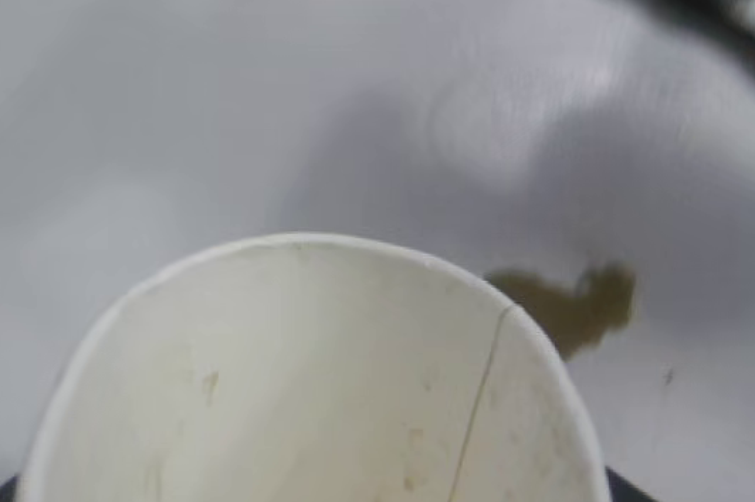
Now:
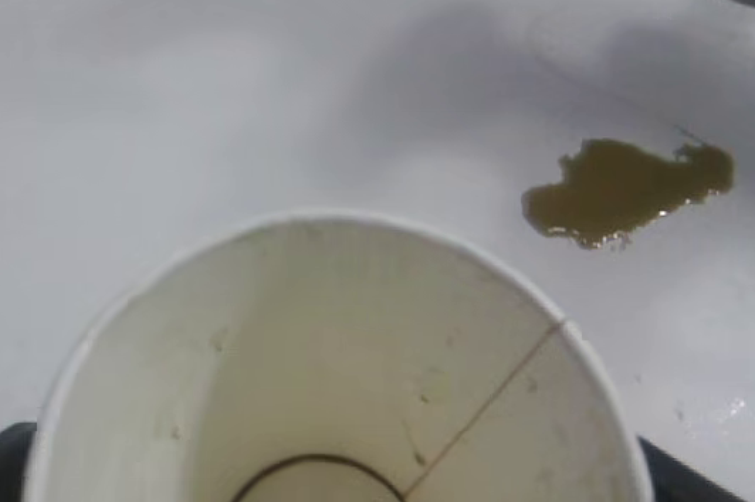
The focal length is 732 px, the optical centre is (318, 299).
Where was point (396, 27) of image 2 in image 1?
[262, 149]
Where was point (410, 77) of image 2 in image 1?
[283, 219]
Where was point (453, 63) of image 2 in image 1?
[329, 193]
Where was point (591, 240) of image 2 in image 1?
hidden
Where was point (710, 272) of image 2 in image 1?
[603, 425]
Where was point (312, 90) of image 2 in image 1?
[177, 254]
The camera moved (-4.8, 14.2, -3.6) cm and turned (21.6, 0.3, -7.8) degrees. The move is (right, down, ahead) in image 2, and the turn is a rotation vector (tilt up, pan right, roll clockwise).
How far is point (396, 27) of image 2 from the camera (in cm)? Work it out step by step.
In image 1: (262, 149)
Lens distortion: small
With the camera's turn undone = (262, 149) rotated by (-21.6, -0.3, 7.8) degrees = (260, 421)
Disparity in y = 421 - 27 = 394 px
Pixels from centre = 421 - 299 = 122 px
Depth = (focal length * move down - pixels from centre * move ahead) / disparity = (732 * 14.2 - 122 * (-3.6)) / 394 = (10394.4 - (-439.2)) / 394 = 10833.6 / 394 = 27.5 cm
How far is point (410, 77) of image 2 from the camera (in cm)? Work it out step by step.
In image 1: (283, 219)
Lens distortion: small
With the camera's turn undone = (283, 219) rotated by (-21.6, -0.3, 7.8) degrees = (270, 495)
Disparity in y = 495 - 77 = 418 px
Pixels from centre = 495 - 299 = 196 px
Depth = (focal length * move down - pixels from centre * move ahead) / disparity = (732 * 14.2 - 196 * (-3.6)) / 418 = (10394.4 - (-705.6)) / 418 = 11100 / 418 = 26.6 cm
